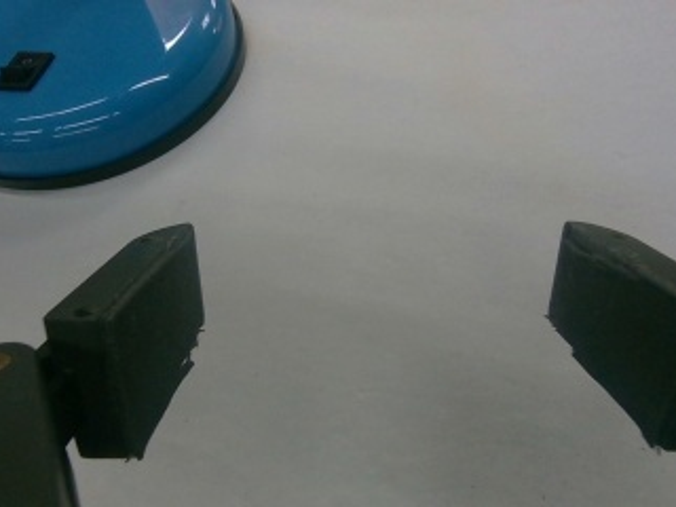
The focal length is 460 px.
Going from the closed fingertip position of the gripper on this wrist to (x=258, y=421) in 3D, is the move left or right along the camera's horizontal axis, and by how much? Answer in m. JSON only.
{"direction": "left", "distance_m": 0.032}

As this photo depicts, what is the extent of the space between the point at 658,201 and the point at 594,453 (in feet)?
0.30

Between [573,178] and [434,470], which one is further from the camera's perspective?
[573,178]

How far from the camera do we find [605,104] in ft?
0.60

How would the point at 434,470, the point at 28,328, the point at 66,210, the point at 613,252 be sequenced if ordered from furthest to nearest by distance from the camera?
the point at 66,210
the point at 28,328
the point at 434,470
the point at 613,252

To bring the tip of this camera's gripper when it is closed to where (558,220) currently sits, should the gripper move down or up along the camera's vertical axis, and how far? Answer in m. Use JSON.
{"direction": "up", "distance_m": 0.020}

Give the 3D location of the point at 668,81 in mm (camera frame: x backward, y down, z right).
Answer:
(-188, -72, 138)

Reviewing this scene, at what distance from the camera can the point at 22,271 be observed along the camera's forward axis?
160 millimetres

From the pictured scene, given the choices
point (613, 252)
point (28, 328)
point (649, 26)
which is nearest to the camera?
point (613, 252)

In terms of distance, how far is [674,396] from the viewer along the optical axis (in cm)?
6.9

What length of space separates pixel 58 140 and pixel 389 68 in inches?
5.35

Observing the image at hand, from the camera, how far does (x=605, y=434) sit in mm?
121

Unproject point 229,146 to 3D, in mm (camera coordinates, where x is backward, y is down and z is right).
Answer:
(-184, -43, -43)

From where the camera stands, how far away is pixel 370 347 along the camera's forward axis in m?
0.14

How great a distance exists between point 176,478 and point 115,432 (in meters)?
0.06

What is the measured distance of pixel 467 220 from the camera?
15.9 cm

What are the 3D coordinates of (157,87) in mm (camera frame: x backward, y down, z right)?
(-174, -63, -69)

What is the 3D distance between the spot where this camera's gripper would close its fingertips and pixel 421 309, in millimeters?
36

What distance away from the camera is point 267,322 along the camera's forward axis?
14.4cm

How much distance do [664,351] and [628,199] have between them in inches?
4.24

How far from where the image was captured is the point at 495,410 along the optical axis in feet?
0.41

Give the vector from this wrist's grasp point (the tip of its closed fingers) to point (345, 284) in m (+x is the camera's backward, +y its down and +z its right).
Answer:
(-0.037, 0.001, -0.008)

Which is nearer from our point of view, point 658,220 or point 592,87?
point 658,220

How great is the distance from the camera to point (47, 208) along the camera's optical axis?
17.4 cm

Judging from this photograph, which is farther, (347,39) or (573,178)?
(347,39)

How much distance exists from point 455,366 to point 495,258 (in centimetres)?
4.0

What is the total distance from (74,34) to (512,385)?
21.1 cm
